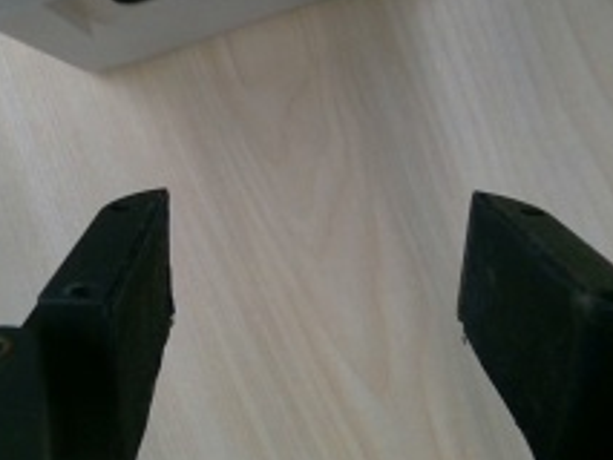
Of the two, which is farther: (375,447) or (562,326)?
(375,447)

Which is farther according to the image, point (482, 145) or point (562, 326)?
point (482, 145)

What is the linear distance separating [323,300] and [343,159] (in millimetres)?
54

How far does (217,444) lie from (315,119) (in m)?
0.130

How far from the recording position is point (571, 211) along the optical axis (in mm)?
244

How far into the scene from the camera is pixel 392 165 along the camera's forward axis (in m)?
0.239

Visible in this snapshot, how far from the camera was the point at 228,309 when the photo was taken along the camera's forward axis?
241 mm

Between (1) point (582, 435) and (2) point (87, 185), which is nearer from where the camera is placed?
(1) point (582, 435)

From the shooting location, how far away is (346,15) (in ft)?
0.768

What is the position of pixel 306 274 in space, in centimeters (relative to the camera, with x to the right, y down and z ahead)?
(0.0, 1.7, 24.1)

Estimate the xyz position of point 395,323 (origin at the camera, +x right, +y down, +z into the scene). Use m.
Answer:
(0.033, 0.035, 0.244)

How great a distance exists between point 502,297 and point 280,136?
0.510ft

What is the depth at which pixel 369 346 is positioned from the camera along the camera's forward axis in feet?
0.801

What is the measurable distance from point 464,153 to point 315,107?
0.059m

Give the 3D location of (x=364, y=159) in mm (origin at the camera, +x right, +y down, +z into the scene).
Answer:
(21, -27, 239)

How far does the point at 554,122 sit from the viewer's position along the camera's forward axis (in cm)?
24.1

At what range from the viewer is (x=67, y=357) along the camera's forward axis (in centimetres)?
6.9

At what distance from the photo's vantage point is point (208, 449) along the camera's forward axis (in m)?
0.244

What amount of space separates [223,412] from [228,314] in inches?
1.49

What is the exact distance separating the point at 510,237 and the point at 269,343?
0.164 meters

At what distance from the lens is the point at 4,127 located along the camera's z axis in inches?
9.11
